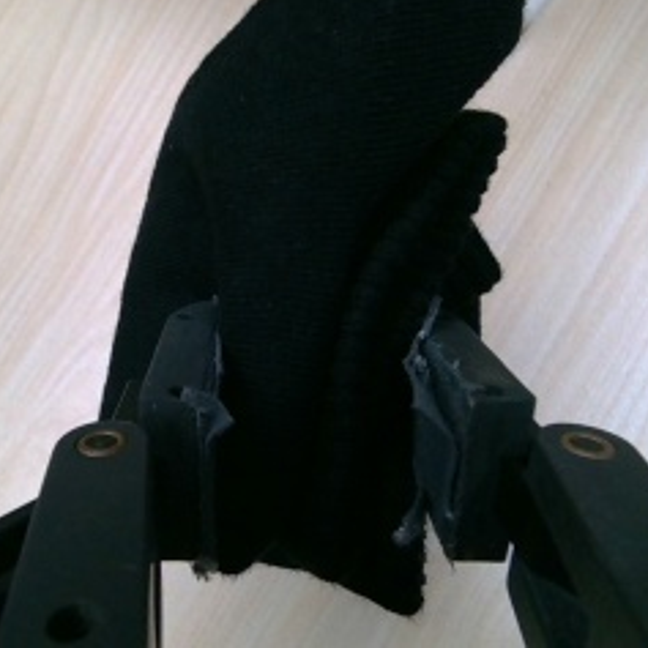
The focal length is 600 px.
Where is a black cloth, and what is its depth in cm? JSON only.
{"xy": [326, 162], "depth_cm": 8.3}
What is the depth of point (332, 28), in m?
0.08
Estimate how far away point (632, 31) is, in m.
0.21
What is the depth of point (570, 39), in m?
0.21
